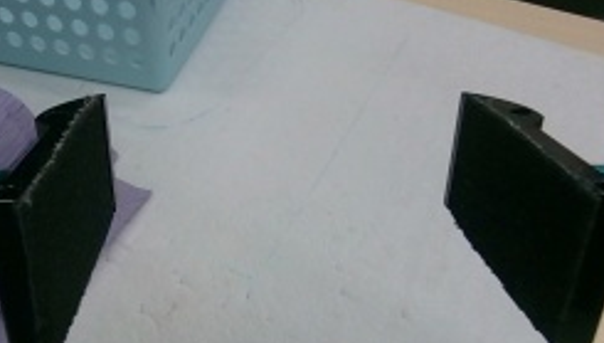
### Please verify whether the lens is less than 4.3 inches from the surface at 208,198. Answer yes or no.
no

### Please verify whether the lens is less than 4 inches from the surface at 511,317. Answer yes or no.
no

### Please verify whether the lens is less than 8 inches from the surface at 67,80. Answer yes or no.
no

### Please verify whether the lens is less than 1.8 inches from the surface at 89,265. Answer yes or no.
no

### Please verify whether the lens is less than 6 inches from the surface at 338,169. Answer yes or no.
no

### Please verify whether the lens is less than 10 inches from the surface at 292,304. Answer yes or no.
yes

